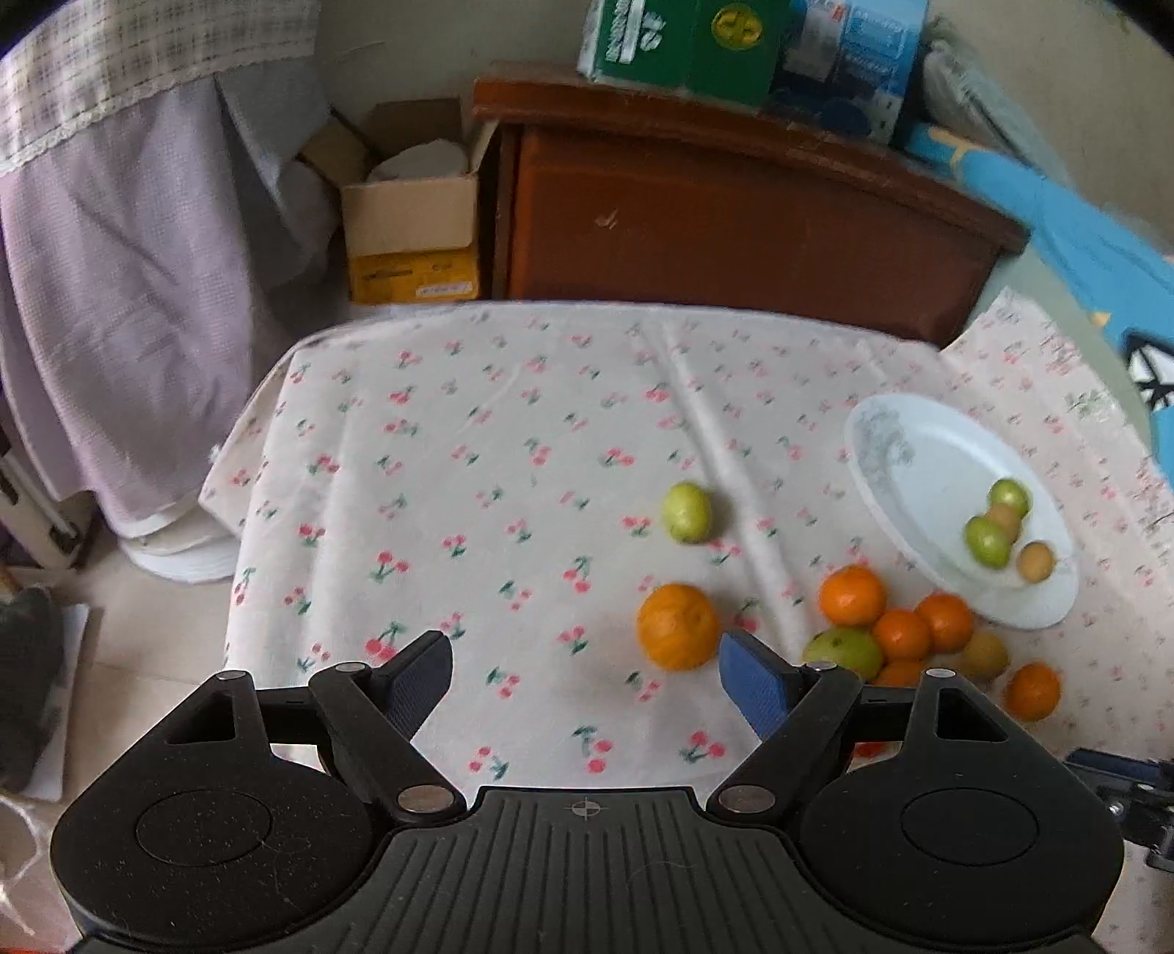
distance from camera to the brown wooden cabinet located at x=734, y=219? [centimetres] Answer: Around 35.6 centimetres.
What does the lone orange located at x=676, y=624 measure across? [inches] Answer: 1.3 inches or so.
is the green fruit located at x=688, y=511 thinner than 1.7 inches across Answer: Yep.
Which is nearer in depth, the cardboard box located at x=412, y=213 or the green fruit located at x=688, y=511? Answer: Going with the green fruit.
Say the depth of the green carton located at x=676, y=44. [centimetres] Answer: It's 24.6 centimetres away.
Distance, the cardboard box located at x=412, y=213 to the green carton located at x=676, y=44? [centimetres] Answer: Just about 28.5 centimetres.
